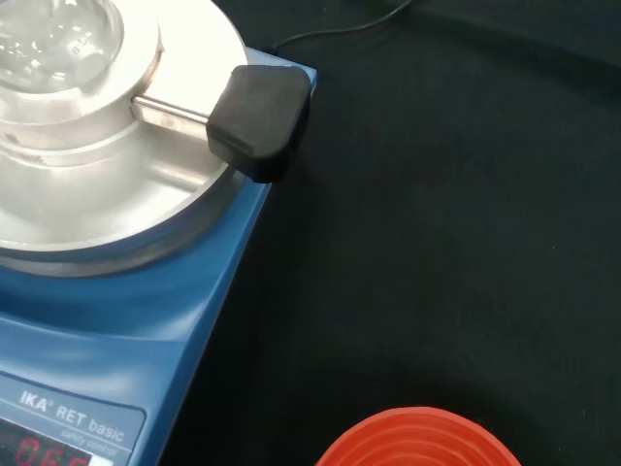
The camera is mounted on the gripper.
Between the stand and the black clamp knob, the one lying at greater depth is the stand.
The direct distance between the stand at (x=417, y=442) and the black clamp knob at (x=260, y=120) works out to 0.142 m.
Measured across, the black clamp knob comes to 0.031 m.
